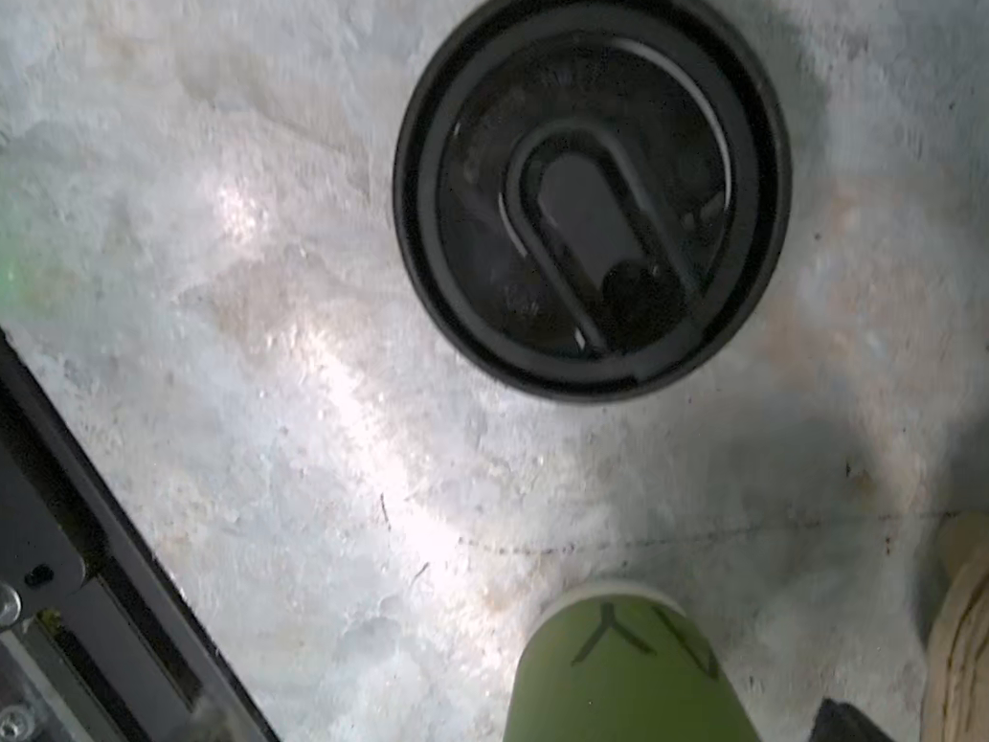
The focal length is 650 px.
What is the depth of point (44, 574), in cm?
21.2
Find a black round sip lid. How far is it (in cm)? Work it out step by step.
Position in the image: (593, 142)
Edges: (394, 184), (788, 184)
Size in the image = 788 - 394 = 394 px
Real size ~ 8.9 cm
Distance = focal length * real size / size in the image = 650 * 8.9 / 394 = 14.7 cm
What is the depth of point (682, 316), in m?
0.15
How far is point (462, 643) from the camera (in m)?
0.22
